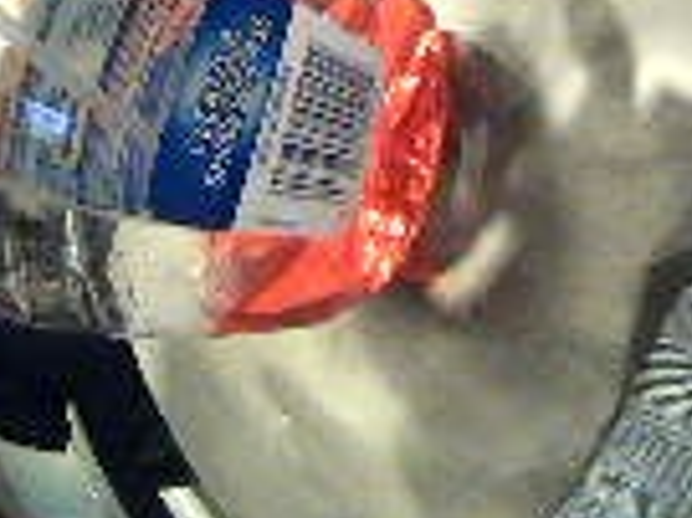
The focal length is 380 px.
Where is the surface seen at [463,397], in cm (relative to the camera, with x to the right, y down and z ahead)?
(3.2, 4.4, 12.4)

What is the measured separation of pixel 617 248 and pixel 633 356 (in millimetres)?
29

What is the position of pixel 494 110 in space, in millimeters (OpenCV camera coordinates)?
(44, -44, 109)

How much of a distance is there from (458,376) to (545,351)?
0.03 m

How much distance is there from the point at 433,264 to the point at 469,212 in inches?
0.75

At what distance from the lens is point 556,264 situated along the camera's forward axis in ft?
0.33

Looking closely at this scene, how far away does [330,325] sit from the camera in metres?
0.16

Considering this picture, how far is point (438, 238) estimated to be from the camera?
0.12 m

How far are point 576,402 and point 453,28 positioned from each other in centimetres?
12.8

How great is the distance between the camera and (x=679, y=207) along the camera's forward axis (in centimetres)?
7.4

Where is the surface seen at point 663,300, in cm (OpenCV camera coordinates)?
(7.4, 1.8, 8.0)

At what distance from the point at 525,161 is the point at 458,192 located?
0.079 ft

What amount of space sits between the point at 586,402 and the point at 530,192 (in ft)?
0.20

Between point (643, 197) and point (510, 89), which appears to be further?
point (510, 89)

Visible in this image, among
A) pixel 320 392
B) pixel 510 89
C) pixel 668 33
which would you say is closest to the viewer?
pixel 668 33

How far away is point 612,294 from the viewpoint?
89 millimetres

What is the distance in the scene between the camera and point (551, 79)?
0.313 ft

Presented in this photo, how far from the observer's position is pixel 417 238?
108 millimetres

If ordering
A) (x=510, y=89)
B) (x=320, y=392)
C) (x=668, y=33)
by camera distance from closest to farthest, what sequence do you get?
(x=668, y=33) → (x=510, y=89) → (x=320, y=392)

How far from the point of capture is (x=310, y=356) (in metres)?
0.17

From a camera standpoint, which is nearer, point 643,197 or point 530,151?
point 643,197

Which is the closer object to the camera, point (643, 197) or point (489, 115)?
point (643, 197)

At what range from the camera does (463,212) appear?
0.391 feet
